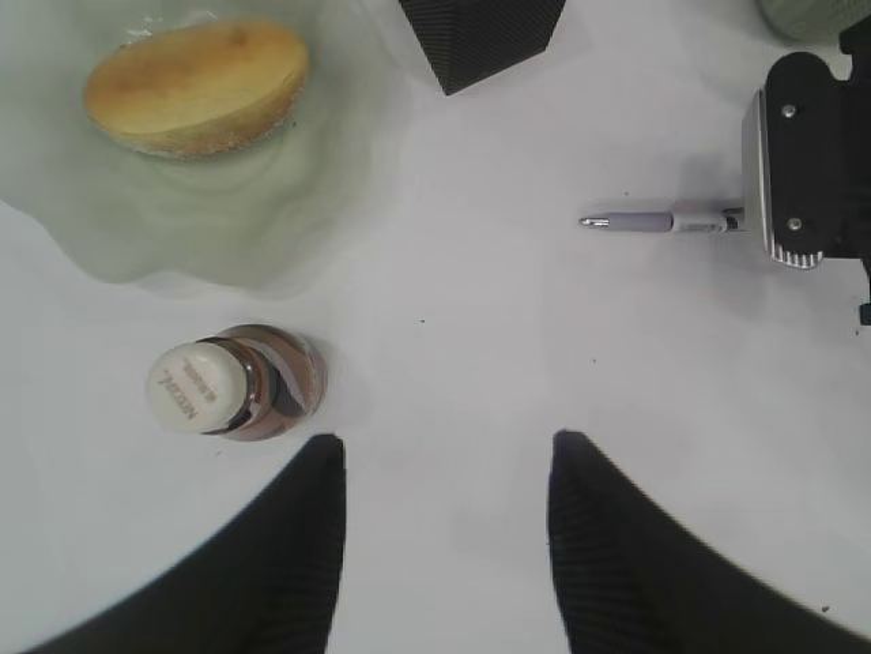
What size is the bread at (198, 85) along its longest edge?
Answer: 0.113m
